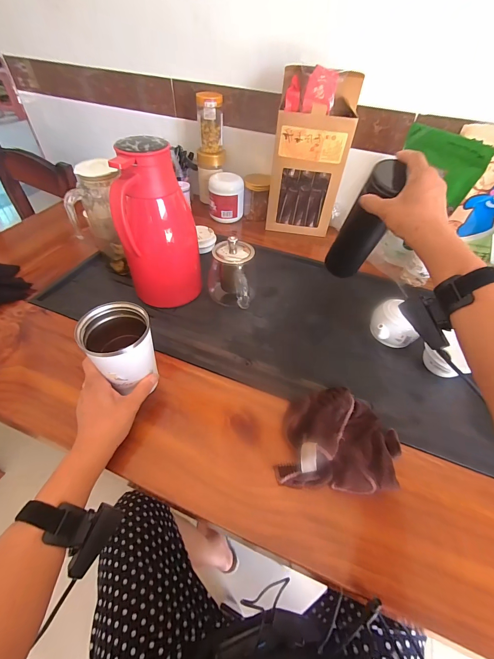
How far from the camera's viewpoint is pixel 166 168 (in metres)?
0.43

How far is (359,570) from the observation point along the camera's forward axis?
1.038 ft

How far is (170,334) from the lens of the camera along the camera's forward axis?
1.693 feet

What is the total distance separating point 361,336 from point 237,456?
0.31 meters

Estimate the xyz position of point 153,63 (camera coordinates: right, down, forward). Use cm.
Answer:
(-21.9, -62.3, 67.2)

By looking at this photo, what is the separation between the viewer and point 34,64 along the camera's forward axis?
2.650 feet

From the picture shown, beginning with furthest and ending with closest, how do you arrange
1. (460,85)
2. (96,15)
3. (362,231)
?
(460,85), (96,15), (362,231)

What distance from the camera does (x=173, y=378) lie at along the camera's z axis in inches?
17.93

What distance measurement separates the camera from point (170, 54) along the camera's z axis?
2.153 feet

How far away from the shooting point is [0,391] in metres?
0.41

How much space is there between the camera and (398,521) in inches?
13.65

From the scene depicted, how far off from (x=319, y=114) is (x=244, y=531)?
2.290 ft

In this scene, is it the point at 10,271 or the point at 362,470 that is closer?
the point at 362,470

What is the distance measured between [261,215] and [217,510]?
2.154 ft

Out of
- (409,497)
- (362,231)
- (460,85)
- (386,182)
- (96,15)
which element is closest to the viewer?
(409,497)

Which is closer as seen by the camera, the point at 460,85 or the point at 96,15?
the point at 96,15

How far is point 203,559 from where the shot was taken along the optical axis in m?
0.68

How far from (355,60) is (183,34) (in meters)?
0.77

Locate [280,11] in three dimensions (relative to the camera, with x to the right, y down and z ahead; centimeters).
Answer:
(9.5, -90.6, 81.7)

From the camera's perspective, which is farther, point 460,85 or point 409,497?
point 460,85

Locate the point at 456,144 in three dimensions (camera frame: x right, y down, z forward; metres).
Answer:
(0.362, -0.319, 0.495)

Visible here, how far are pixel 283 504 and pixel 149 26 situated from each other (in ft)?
3.18

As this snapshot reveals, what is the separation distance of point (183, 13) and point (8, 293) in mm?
683
